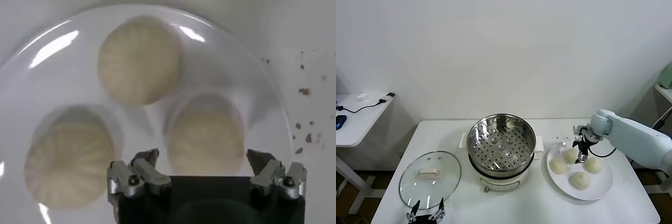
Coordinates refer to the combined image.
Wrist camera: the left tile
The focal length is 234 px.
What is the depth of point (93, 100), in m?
0.237
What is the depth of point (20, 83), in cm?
21.5
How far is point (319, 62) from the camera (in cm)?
28.0
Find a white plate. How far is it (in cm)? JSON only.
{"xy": [4, 102], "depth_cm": 21.4}
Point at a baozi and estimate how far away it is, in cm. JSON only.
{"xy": [140, 59], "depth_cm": 21.9}
